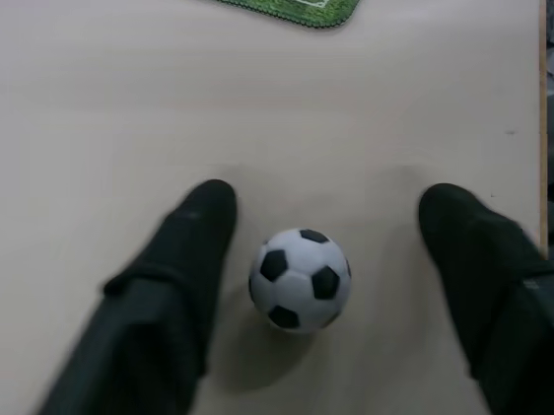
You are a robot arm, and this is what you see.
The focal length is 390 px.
depth at the ball (cm) = 8.2
breadth of the ball (cm) = 2.3
